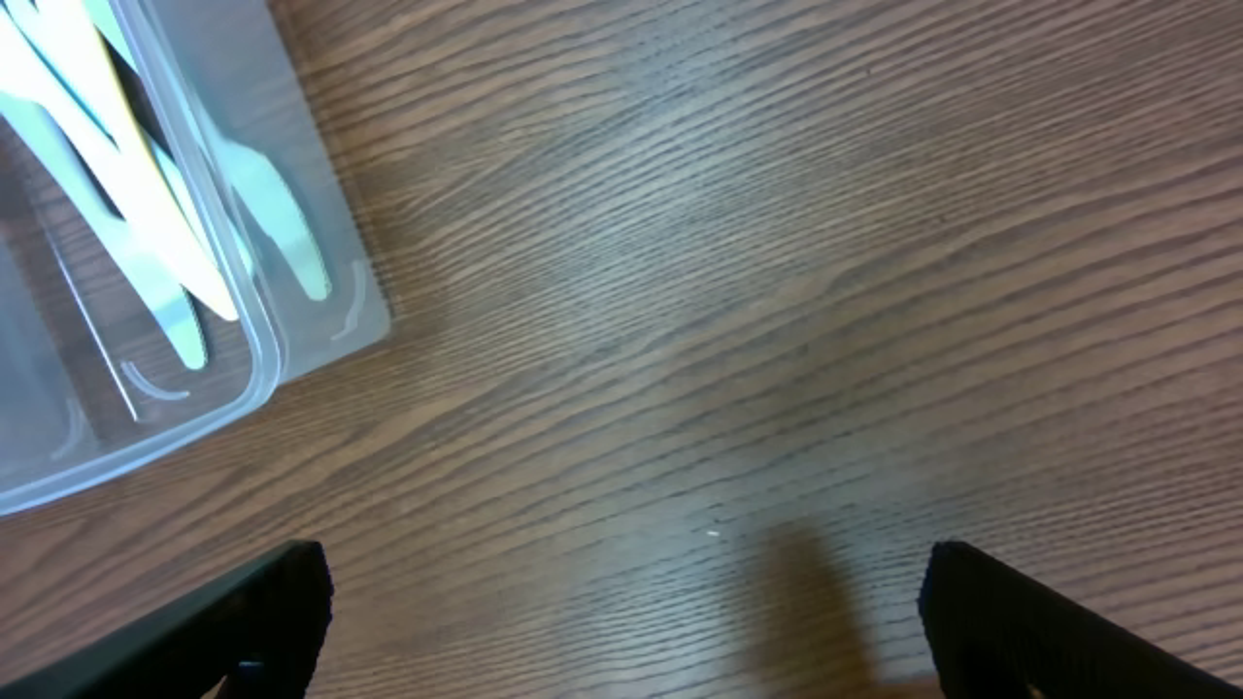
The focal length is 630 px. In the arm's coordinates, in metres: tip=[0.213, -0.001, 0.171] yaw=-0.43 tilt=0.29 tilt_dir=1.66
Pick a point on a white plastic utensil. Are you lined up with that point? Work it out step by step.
White plastic utensil: pixel (123, 164)
Going straight down, the gripper lands at: (682, 355)
Error right in the image ≈ -0.261 m
Error up in the image ≈ 0.084 m
Image right, in the arm's axes = (cos(yaw), sin(yaw)) = (cos(-0.43), sin(-0.43)) = (0.909, -0.417)
Image up, in the arm's axes = (-sin(yaw), cos(yaw)) = (0.417, 0.909)
Move = error right · image right + error up · image up = -0.261 · (0.909, -0.417) + 0.084 · (0.417, 0.909) = (-0.202, 0.185) m
New position = tip + move = (0.213, -0.001) + (-0.202, 0.185) = (0.011, 0.184) m
Distance to move = √((-0.202)² + 0.185²) = 0.274 m
Lined up (within 0.02 m)? 0.274 ≥ 0.02, so no
